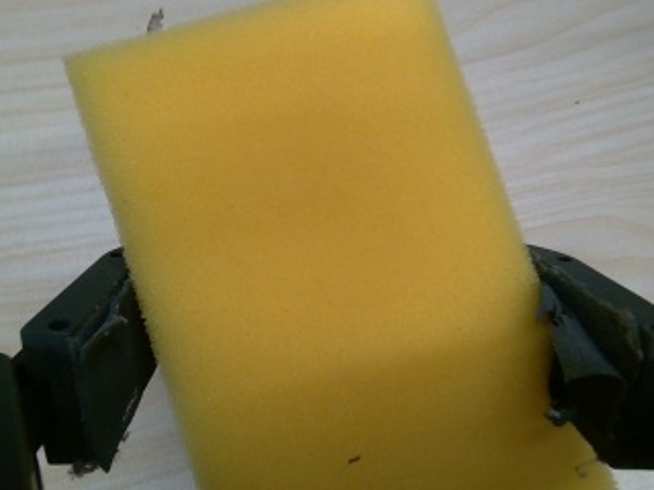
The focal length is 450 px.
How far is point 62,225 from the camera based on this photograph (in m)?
0.151

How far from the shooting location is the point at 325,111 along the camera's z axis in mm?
78

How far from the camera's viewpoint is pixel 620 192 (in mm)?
186

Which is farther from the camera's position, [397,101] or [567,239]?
[567,239]

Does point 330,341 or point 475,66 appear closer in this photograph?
point 330,341

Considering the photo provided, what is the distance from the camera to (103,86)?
75mm

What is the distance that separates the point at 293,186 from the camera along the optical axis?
0.076 meters

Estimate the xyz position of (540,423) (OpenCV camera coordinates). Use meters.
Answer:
(0.037, 0.031, 0.079)

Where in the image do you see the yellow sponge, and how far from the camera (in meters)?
(313, 254), 0.076 meters

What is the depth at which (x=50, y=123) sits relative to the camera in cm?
16.1

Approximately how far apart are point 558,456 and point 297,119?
74mm

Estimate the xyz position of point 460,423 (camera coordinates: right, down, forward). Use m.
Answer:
(0.023, 0.030, 0.077)

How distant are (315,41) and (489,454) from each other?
0.078 meters

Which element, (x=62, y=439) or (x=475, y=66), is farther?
(x=475, y=66)

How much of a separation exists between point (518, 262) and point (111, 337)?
0.235 feet

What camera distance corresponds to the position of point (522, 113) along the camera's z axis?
190mm

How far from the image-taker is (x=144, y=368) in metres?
0.077

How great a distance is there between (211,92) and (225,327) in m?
0.041
